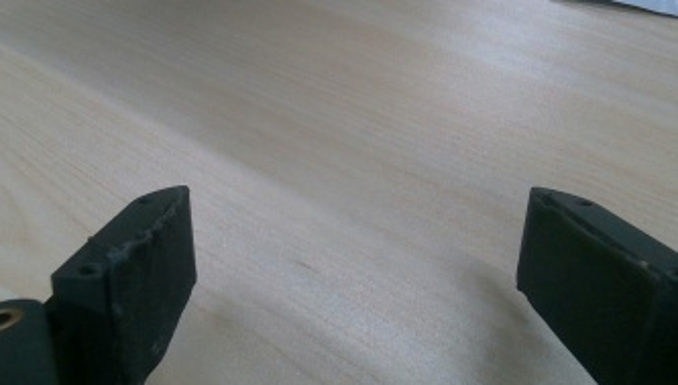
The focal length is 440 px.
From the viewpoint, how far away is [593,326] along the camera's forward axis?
0.076 metres

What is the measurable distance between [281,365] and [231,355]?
0.48 inches

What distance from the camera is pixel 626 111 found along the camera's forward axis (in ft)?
0.470

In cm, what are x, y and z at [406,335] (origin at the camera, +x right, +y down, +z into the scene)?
(1.6, 3.3, 10.6)

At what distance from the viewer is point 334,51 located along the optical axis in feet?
0.515

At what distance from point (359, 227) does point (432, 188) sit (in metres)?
0.024

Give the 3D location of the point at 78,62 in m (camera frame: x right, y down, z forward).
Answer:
(-0.095, -0.048, 0.154)

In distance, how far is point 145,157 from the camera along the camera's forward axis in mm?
132

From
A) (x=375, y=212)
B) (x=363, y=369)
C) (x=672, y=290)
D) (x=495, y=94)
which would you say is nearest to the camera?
(x=672, y=290)

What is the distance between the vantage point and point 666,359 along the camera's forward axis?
0.220 feet

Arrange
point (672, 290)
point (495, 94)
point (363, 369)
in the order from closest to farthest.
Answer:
1. point (672, 290)
2. point (363, 369)
3. point (495, 94)

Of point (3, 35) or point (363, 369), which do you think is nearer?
point (363, 369)

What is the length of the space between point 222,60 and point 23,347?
4.84 inches

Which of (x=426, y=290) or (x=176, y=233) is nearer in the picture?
(x=176, y=233)

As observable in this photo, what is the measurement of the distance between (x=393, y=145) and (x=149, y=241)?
83 millimetres

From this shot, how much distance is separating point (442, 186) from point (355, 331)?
0.158 ft

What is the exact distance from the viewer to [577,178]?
130 mm

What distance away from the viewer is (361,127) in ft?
0.456

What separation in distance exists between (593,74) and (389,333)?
113 millimetres

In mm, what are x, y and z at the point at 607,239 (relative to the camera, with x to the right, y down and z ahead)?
(43, 7, 73)

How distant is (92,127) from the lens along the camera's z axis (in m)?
0.138

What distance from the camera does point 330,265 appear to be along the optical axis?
114 millimetres

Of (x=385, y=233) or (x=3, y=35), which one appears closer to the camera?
(x=385, y=233)
